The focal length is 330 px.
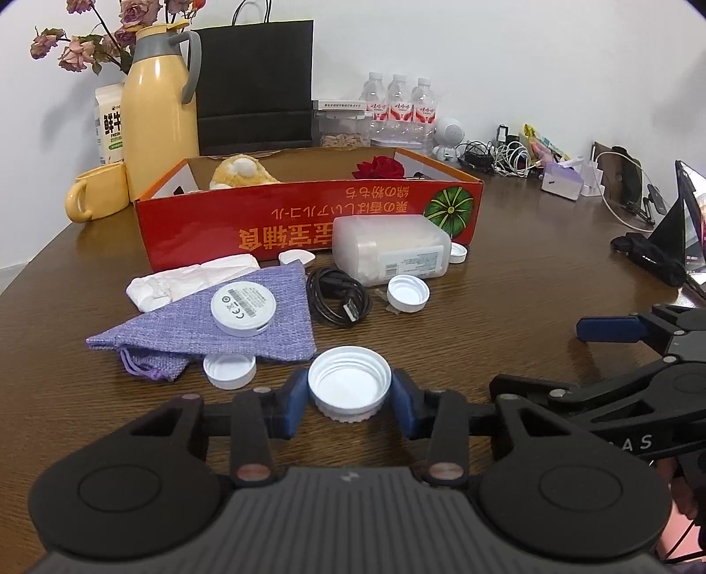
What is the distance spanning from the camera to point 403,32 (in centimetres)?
61.1

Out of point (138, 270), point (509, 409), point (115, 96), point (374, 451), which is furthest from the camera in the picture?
point (115, 96)

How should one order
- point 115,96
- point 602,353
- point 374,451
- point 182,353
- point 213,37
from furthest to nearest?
point 213,37 > point 115,96 > point 602,353 > point 182,353 > point 374,451

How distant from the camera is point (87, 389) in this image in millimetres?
149

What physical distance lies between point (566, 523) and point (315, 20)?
2.790 feet

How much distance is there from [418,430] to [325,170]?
1.443ft

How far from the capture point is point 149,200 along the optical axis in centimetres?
22.1

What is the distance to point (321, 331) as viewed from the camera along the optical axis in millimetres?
210

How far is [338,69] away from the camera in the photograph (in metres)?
0.637

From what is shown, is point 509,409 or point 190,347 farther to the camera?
point 190,347

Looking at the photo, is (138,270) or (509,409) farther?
(138,270)

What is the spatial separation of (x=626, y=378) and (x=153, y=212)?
12.72 inches

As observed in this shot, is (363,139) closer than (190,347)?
No

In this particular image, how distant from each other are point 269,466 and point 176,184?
369mm

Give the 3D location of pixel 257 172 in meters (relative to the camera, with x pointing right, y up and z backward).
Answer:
(-0.091, 0.120, -0.299)

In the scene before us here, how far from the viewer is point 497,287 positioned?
26.7 cm

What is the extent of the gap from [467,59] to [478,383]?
2.888ft

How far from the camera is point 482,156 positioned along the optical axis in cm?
75.1

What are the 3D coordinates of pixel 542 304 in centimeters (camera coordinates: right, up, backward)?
(16.3, -0.8, -24.6)

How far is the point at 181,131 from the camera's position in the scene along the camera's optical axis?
1.410 feet

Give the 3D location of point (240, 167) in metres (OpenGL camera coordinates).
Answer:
(-0.105, 0.122, -0.286)

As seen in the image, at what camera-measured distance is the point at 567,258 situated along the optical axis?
13.15 inches

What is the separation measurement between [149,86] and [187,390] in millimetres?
479
